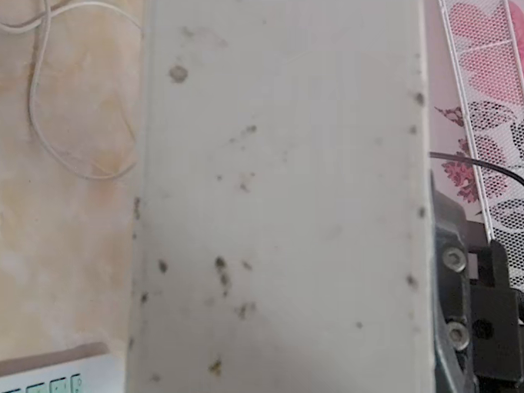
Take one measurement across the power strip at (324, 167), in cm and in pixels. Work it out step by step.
Physical span ≈ 4.1 cm
Opposite edges: (141, 167), (428, 167)
Span in the image = 428 - 141 = 287 px
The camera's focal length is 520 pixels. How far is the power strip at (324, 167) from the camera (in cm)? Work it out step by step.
Depth = focal length × physical span / span in the image = 520 × 4.1 / 287 = 7.4 cm
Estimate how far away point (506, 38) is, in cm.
68.9
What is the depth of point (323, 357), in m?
0.069
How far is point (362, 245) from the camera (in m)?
0.071
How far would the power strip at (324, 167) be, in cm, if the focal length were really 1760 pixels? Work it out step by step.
Depth = focal length × physical span / span in the image = 1760 × 4.1 / 287 = 25.1 cm
